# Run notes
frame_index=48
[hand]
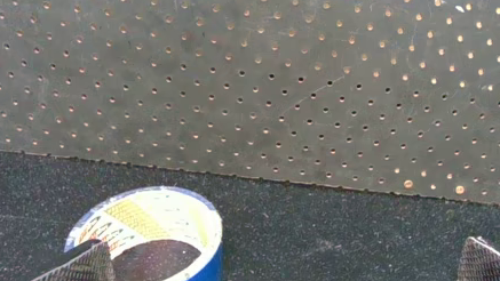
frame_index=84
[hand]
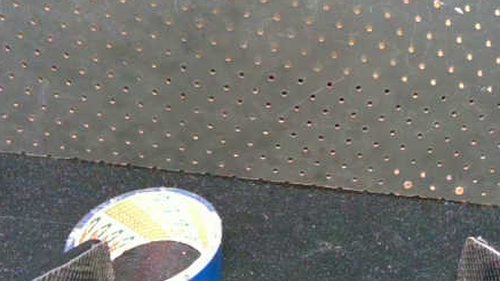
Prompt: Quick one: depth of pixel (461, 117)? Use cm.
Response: Close to 32.8 centimeters.

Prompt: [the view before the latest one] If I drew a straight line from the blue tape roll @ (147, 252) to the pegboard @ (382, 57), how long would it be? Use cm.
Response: They're about 24.8 centimeters apart.

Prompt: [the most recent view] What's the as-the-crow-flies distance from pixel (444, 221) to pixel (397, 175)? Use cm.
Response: Around 5.9 centimeters.

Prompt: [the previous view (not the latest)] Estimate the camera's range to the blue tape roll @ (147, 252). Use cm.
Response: Approximately 28.8 centimeters.

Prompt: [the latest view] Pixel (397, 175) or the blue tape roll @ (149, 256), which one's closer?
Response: The blue tape roll @ (149, 256), I think.

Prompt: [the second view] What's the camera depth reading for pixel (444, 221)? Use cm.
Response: Pixel (444, 221) sits about 33.6 centimeters away.

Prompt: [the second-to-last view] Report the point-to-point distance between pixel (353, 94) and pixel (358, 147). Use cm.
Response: approx 5.4 centimeters

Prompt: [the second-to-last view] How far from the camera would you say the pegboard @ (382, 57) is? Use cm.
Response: I'd say 31.6 centimeters.

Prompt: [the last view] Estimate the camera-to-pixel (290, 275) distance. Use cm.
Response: Close to 27.8 centimeters.

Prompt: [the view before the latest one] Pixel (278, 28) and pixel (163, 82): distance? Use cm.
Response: 11.6 centimeters or so.

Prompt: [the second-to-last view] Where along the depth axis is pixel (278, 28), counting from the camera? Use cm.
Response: 31.7 centimeters from the camera.

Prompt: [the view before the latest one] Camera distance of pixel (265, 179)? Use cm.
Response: Somewhere near 37.4 centimeters.

